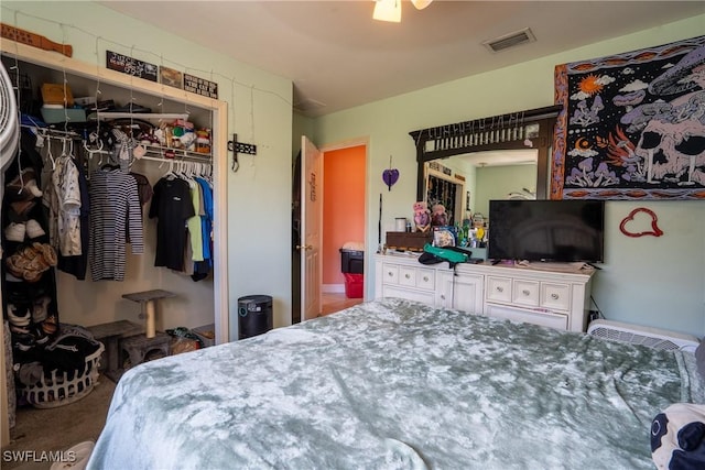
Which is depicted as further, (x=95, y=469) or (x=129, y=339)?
(x=129, y=339)

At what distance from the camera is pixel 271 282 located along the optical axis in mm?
3111

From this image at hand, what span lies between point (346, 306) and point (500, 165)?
2.69m

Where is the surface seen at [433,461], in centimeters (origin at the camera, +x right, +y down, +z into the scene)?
(17, 49, 72)

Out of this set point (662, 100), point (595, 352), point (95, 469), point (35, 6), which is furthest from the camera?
point (662, 100)

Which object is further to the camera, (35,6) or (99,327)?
(99,327)

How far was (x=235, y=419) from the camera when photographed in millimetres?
841

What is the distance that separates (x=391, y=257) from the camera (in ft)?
9.90

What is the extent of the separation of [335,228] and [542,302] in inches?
141

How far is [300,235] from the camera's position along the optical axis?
3479mm

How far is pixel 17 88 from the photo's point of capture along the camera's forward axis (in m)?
1.98

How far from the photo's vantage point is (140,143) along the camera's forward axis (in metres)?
2.73

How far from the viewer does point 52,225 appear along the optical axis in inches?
89.8

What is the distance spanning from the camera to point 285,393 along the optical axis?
0.97m

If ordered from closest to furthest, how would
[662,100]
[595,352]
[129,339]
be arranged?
[595,352] → [662,100] → [129,339]

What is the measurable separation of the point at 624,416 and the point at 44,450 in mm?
2581

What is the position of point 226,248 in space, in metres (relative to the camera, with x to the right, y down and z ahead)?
(-1.05, 0.11, 2.77)

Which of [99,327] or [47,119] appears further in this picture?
[99,327]

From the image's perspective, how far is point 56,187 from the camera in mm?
2299

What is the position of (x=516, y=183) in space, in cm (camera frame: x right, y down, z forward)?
(138, -44, 281)

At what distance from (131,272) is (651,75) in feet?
14.0

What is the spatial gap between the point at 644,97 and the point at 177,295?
4.09 metres

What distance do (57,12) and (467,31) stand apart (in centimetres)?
251
